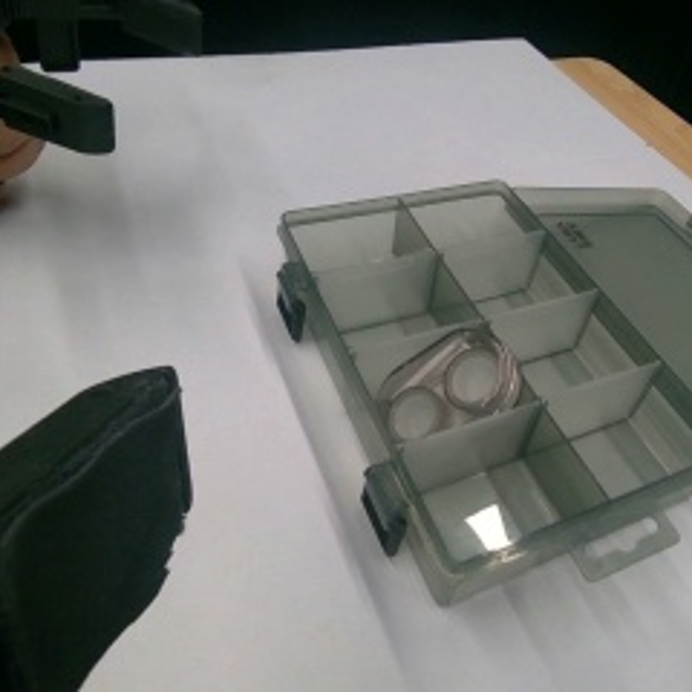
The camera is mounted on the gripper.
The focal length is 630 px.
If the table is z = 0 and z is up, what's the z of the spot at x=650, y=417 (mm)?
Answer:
17 mm
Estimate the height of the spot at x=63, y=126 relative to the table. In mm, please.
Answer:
96 mm
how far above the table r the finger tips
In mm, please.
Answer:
149 mm
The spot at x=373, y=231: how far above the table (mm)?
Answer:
22 mm
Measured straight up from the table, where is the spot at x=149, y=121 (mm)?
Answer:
0 mm
